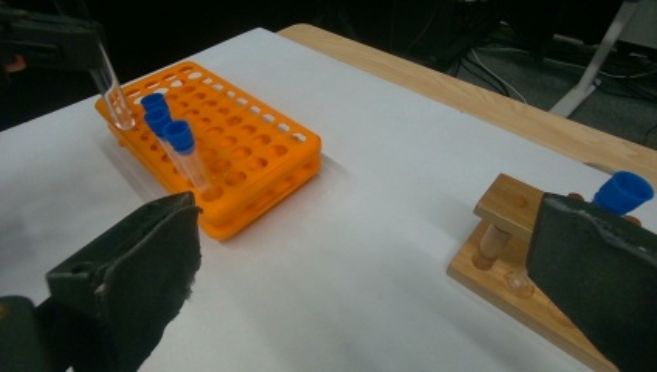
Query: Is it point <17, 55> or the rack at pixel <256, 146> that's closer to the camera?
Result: Point <17, 55>, I think.
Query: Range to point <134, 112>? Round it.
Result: 35 cm or so.
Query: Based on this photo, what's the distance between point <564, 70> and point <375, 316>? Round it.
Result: 188 cm or so.
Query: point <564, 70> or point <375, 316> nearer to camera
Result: Should be point <375, 316>.
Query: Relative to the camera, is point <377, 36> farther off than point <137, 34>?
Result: Yes.
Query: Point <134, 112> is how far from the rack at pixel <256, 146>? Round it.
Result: roughly 15 cm
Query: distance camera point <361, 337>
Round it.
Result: Maybe 23 cm.
